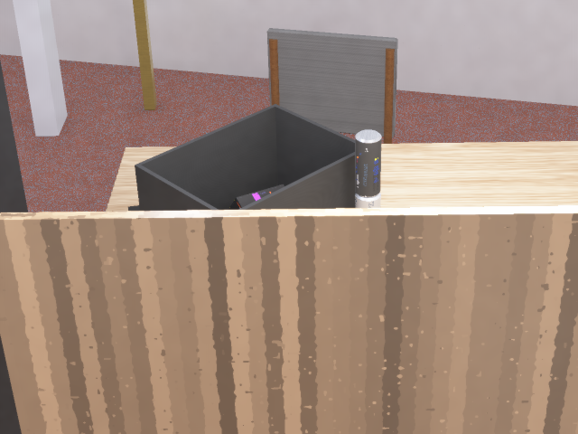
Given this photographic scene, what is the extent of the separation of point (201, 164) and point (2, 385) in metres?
0.795

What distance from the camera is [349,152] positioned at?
2.322m

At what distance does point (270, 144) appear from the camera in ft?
8.177

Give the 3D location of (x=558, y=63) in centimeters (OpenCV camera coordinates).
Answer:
(118.8, -67.5, 471.5)

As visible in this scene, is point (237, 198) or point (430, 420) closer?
point (430, 420)

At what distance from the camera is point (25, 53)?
447.2cm

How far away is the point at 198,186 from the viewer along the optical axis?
2.380 metres

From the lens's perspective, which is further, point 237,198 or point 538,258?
point 237,198

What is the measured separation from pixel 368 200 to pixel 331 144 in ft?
0.697

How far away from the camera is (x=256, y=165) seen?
2485 mm

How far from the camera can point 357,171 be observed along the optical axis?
2.177m

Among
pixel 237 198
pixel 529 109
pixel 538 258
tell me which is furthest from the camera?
pixel 529 109

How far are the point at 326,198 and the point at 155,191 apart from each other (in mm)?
355

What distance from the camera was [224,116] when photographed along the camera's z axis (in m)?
4.803

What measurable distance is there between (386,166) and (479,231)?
106.9cm

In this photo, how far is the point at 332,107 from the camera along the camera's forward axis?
138.16 inches

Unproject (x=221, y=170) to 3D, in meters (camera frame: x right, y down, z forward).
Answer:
(-0.152, -0.105, 2.413)

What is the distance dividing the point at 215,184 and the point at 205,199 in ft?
0.130

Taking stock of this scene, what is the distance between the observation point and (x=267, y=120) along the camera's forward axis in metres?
2.456

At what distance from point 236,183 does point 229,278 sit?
2.737ft

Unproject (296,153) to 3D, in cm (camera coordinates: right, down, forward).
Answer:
(1.8, -14.7, 246.3)

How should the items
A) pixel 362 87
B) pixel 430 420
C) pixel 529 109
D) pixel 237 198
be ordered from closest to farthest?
pixel 430 420
pixel 237 198
pixel 362 87
pixel 529 109
